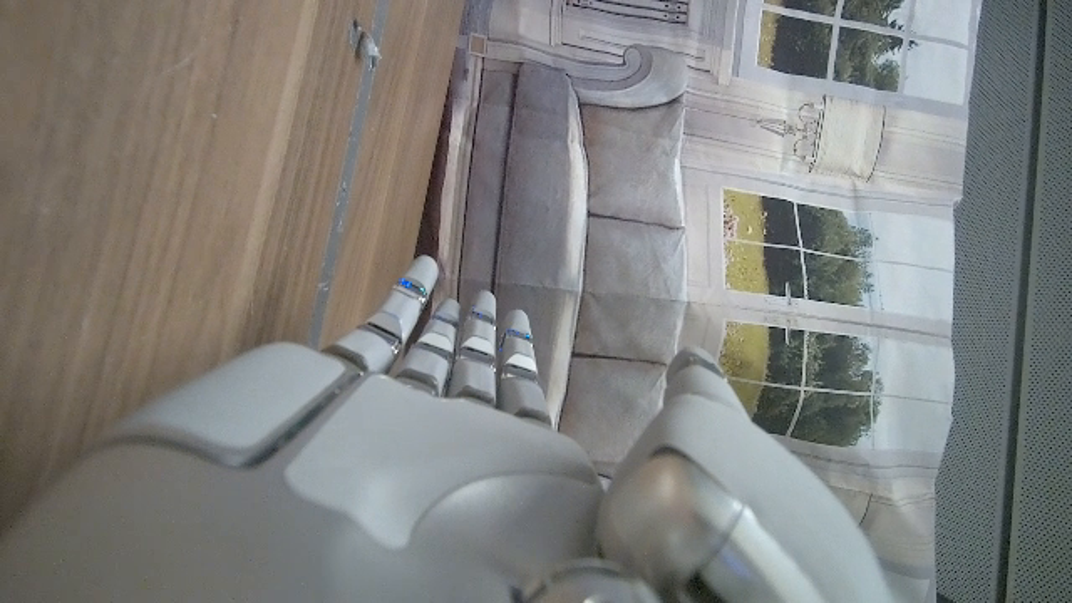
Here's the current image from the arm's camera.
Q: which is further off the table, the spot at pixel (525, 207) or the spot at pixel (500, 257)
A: The spot at pixel (525, 207).
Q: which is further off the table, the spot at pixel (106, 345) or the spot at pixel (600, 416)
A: The spot at pixel (600, 416).
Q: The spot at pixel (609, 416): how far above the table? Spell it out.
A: Thirty-two centimetres.
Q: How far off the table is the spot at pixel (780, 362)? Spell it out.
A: Fifty-four centimetres.
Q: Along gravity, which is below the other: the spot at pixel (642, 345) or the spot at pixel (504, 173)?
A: The spot at pixel (504, 173).
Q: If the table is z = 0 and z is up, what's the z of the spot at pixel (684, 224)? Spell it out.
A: Thirty-seven centimetres.
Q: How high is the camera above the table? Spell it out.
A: Eleven centimetres.
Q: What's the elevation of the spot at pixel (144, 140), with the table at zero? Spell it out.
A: Zero centimetres.
